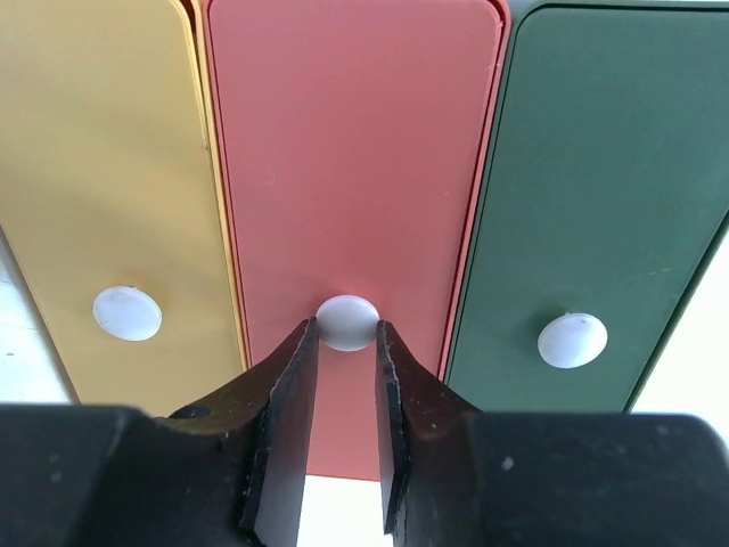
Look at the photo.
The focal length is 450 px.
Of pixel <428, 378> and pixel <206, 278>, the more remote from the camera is pixel <206, 278>.
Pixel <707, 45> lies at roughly 101 mm from the camera.
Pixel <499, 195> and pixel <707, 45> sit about 56 mm from each other.
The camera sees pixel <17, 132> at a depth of 120 mm.
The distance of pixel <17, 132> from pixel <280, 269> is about 80 mm.
